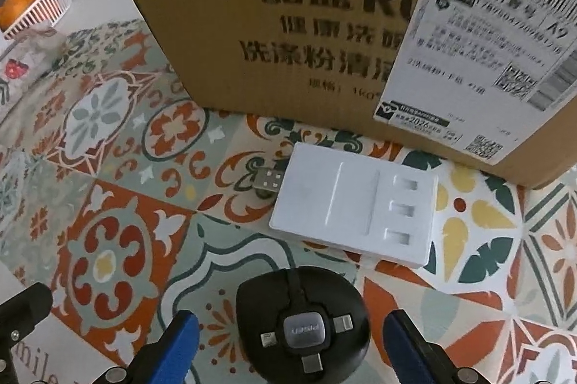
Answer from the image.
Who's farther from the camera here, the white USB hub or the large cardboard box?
white USB hub
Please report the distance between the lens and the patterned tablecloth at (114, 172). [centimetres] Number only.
18
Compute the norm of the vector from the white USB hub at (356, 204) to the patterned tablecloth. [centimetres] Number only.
16
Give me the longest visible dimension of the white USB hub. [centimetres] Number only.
9
